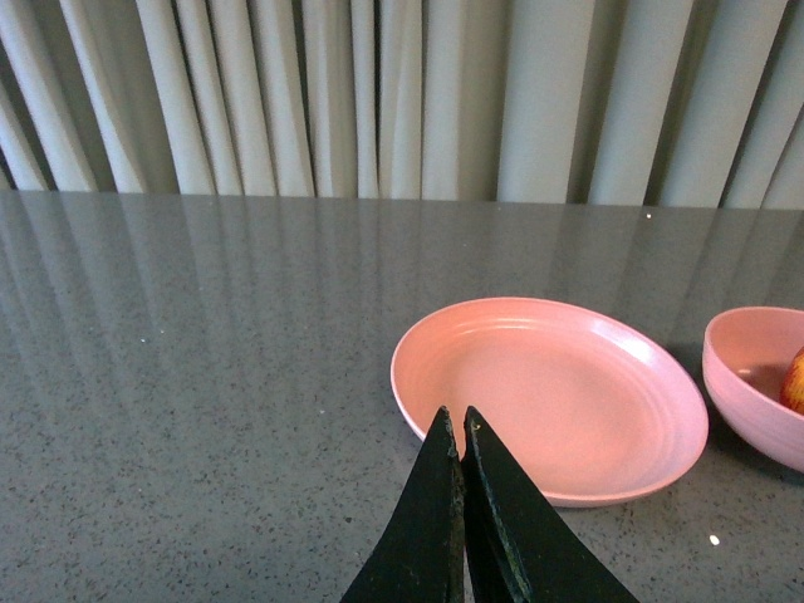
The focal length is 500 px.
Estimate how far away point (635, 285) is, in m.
0.491
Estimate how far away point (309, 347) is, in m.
0.389
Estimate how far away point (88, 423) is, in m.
0.312
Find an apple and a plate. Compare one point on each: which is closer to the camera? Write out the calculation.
Apple: at (792, 396), depth ≈ 29.7 cm
Plate: at (591, 405), depth ≈ 33.0 cm
Comparison: 29.7 < 33.0
Closer: apple
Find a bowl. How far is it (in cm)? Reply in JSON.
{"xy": [751, 344], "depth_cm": 34.6}
